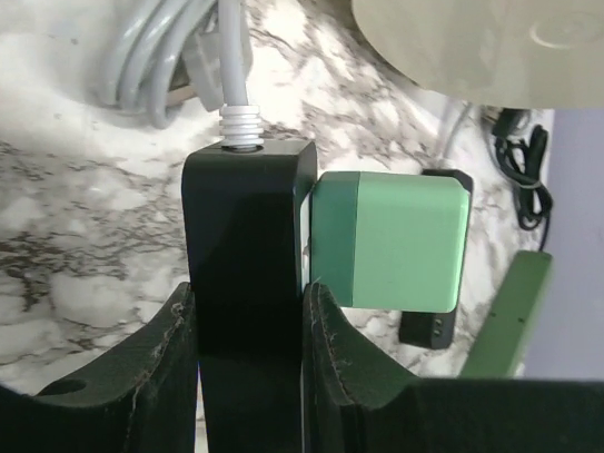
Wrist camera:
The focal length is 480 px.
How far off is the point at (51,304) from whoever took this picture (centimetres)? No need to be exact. about 19 centimetres
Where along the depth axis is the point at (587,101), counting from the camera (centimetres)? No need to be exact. about 35 centimetres
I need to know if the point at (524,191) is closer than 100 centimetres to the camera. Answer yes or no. yes
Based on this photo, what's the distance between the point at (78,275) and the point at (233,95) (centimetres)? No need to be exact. about 11 centimetres
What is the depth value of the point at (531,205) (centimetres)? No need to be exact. about 66 centimetres
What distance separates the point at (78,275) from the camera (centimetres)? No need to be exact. about 20 centimetres
